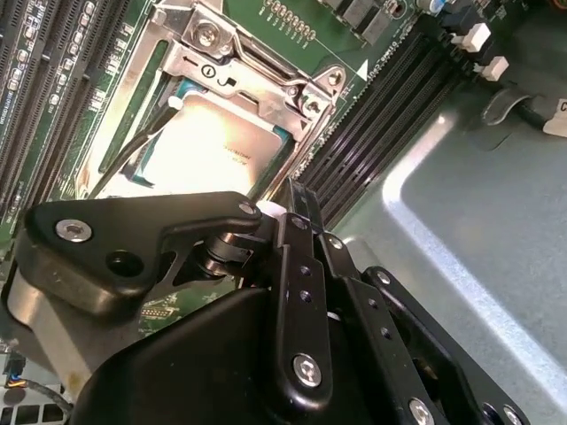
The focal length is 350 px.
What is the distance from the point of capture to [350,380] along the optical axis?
2.85 inches

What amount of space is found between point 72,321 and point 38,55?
0.07 m

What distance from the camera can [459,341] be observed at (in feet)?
0.46

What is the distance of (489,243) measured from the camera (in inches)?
5.74

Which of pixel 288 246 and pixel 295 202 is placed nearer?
pixel 288 246

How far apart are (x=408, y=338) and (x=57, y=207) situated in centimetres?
9.4

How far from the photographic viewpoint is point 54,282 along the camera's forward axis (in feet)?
0.21

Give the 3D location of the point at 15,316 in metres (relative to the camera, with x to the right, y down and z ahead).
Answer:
(-0.053, 0.021, 0.069)

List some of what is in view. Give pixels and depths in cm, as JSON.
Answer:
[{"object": "motherboard socket", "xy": [258, 80], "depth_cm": 12.1}, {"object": "cpu", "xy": [222, 146], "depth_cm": 12.8}]

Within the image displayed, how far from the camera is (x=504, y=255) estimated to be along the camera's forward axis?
0.14 meters

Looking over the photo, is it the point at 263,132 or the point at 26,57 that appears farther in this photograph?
the point at 263,132

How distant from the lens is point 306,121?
0.14 meters

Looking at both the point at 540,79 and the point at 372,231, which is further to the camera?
the point at 372,231

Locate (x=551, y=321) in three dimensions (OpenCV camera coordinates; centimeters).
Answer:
(9.5, 3.9, 12.2)

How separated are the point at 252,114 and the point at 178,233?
5.9 centimetres

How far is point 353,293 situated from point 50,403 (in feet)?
0.74

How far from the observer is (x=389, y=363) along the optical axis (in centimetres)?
7.2

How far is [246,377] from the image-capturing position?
64 millimetres
